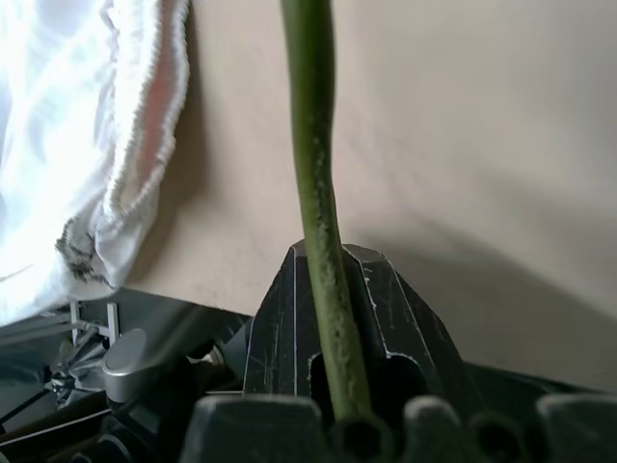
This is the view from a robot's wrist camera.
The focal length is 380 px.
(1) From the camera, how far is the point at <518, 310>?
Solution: roughly 0.094 m
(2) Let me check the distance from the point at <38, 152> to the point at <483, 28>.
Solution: roughly 0.268 m
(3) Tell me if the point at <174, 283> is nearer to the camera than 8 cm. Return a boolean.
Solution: false
